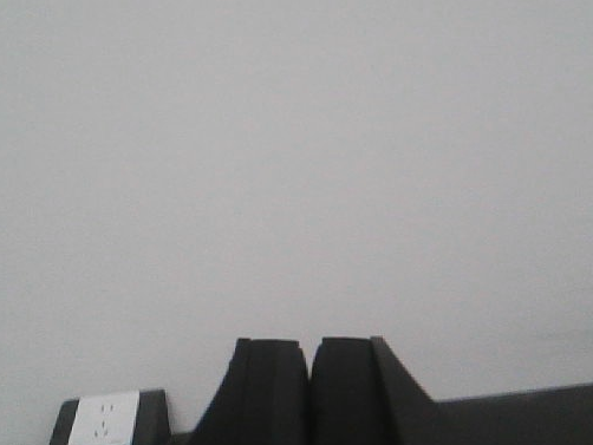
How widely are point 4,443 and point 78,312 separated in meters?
0.225

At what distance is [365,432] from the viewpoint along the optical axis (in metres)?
0.091

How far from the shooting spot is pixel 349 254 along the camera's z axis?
33.79 inches

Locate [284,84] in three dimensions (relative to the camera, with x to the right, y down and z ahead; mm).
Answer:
(-18, -199, 841)

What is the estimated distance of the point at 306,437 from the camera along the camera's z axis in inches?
3.52

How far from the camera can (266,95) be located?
843 mm

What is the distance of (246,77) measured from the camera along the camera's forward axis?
841 millimetres

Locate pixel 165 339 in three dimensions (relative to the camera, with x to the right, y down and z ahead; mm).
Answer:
(-193, 173, 866)

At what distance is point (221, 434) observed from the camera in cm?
8.9

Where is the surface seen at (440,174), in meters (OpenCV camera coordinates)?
(0.211, -0.071, 0.850)

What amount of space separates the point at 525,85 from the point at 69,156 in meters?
0.664

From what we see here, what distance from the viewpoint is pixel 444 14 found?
0.828 meters

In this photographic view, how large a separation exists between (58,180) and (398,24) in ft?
1.761

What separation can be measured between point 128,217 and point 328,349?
78.4 centimetres

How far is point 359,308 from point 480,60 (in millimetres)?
401

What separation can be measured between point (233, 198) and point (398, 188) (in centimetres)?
24.3

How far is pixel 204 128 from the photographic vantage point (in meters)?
0.846

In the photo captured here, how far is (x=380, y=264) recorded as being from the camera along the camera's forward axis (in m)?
0.859
